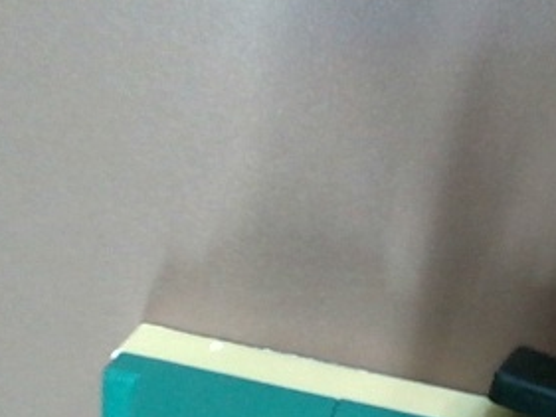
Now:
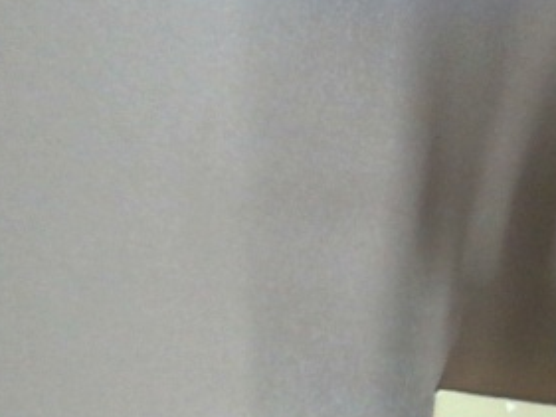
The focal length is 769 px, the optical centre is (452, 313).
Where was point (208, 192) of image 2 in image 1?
out of view
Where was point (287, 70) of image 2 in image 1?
out of view
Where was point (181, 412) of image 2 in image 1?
out of view
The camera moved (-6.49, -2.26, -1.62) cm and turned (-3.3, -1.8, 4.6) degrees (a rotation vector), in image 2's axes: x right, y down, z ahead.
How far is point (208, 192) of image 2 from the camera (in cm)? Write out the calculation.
Same point in image 1: out of view, so can't triangulate
Estimated depth ≈ 18.2 cm
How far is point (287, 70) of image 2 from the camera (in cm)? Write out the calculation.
Same point in image 1: out of view, so can't triangulate
Estimated depth ≈ 17.0 cm
